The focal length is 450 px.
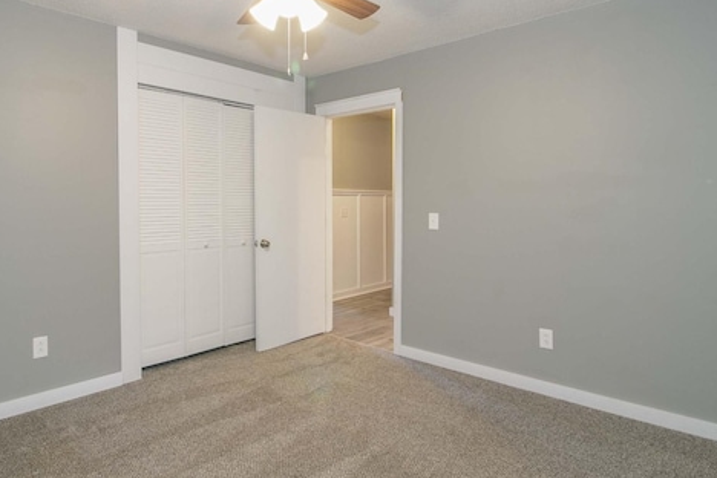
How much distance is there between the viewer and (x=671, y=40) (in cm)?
255

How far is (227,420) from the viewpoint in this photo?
2493 millimetres

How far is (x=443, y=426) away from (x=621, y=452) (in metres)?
0.82

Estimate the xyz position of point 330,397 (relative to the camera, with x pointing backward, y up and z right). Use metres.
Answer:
(-2.84, -0.97, -0.19)

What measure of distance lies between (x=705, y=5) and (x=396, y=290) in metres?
2.49

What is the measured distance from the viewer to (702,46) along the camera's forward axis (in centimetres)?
249

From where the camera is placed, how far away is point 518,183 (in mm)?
3082

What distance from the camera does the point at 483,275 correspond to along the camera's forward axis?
128 inches

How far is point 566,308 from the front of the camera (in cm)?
296

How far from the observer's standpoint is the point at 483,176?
3.21 m

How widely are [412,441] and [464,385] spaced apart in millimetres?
873

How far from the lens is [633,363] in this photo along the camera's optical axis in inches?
109

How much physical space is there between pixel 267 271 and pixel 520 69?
91.6 inches

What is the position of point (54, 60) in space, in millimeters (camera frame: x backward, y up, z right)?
(-2480, 1061, -1807)

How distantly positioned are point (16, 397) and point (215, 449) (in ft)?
4.17

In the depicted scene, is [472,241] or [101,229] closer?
[101,229]

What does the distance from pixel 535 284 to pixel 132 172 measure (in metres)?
2.72

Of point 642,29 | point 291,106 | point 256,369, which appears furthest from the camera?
point 291,106

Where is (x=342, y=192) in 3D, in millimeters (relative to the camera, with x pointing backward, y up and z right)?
(-5565, 580, -214)

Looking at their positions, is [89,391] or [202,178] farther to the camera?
[202,178]

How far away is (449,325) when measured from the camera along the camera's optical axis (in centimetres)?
343

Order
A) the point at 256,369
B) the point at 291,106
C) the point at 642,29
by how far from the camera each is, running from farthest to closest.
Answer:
1. the point at 291,106
2. the point at 256,369
3. the point at 642,29

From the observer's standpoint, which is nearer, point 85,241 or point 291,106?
point 85,241
